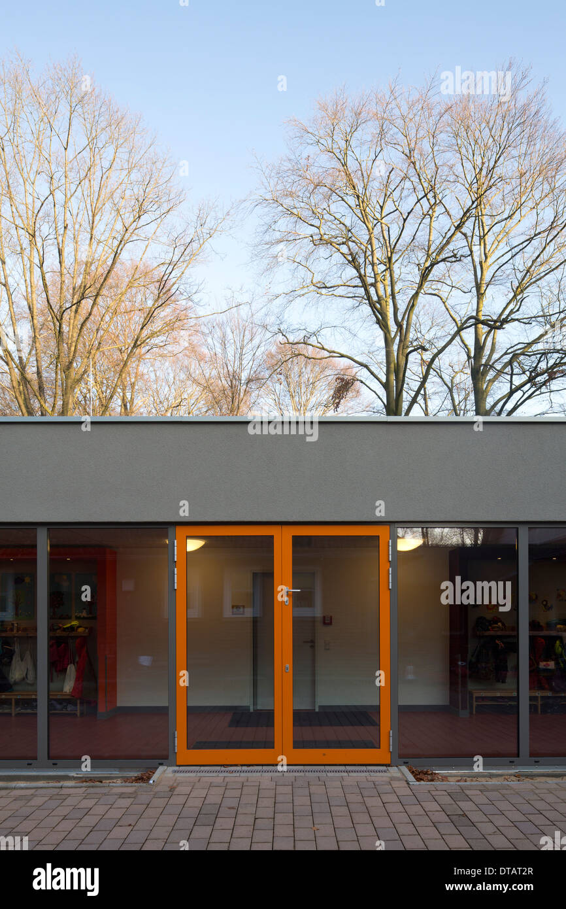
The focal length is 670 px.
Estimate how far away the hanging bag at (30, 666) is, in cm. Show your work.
Opposite edges: (27, 649), (30, 683)
True size ≈ 33.6 cm
Apparent size = sqrt((30 - 27)^2 + (683 - 649)^2) = 34 px
Depth = focal length * true size / apparent size = 670 * 33.6 / 34 = 662.1 cm
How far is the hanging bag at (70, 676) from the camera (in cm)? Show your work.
Opposite edges: (72, 663), (66, 693)
True size ≈ 30.0 cm
Apparent size = sqrt((72 - 66)^2 + (693 - 663)^2) = 31 px
Depth = focal length * true size / apparent size = 670 * 30.0 / 31 = 648.4 cm
